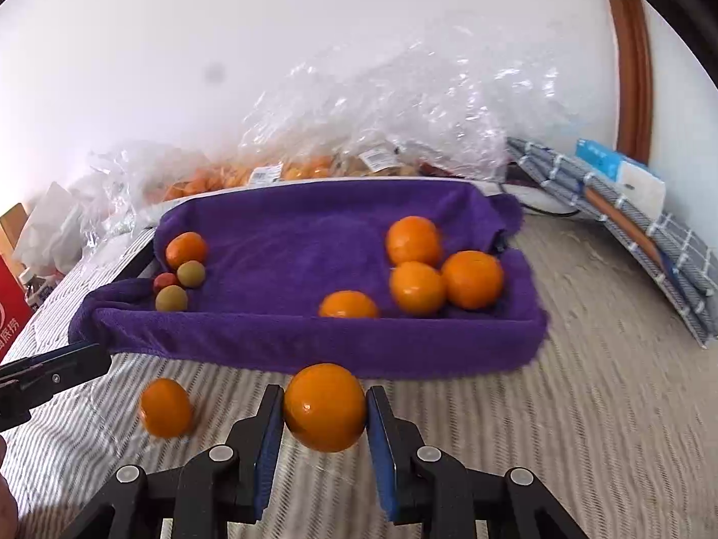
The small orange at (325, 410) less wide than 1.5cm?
No.

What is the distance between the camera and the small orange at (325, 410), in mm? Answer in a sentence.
Seen from the camera, the small orange at (325, 410) lies at a depth of 102mm.

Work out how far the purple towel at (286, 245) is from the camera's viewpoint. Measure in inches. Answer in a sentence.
The distance between the lens and the purple towel at (286, 245) is 11.2in.

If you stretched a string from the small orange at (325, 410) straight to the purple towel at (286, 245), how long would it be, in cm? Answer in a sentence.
Measured in 3D, the distance from the small orange at (325, 410) to the purple towel at (286, 245) is 21.1cm.

